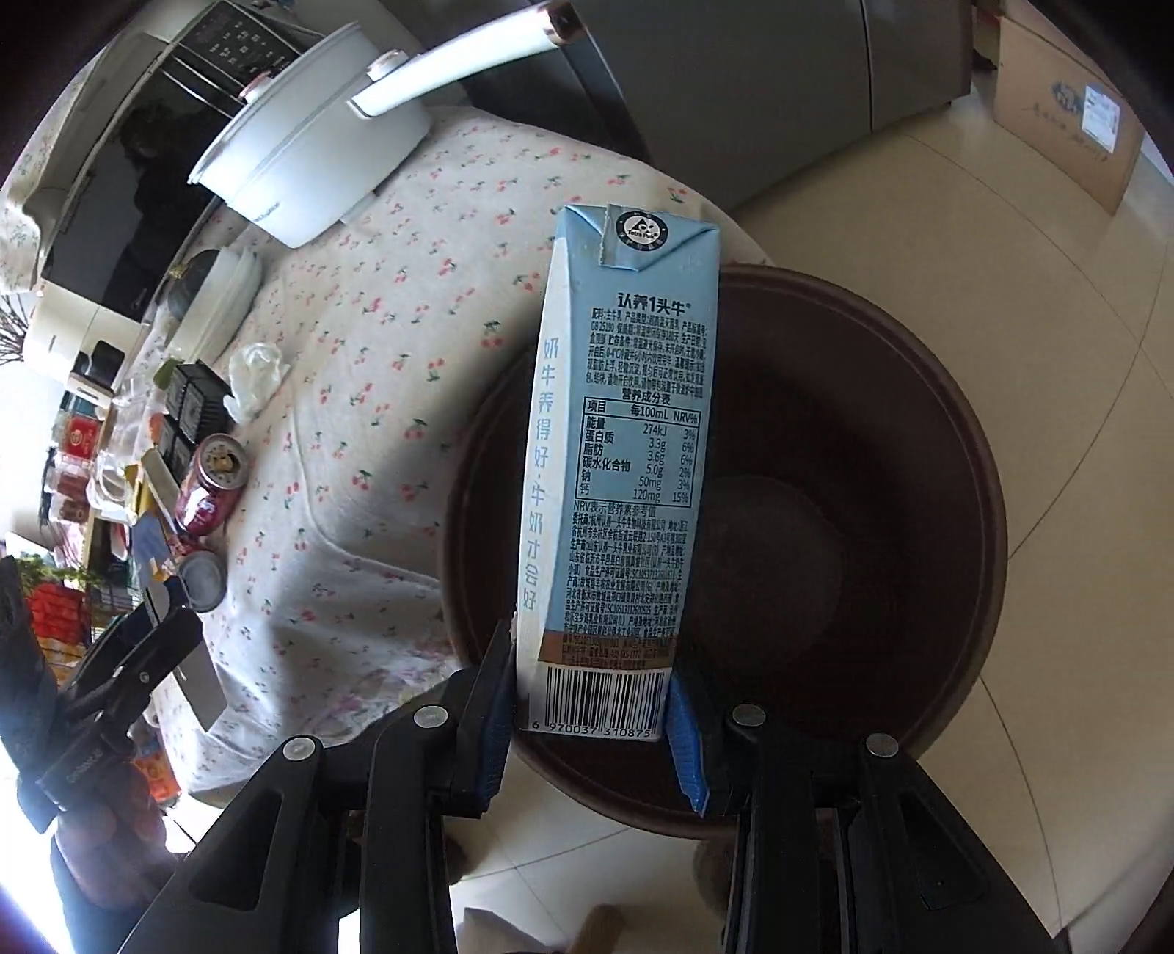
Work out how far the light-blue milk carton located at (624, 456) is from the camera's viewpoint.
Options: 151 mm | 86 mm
86 mm
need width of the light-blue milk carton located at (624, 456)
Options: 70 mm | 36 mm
36 mm
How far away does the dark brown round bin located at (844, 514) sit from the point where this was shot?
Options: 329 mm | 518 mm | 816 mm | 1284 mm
329 mm
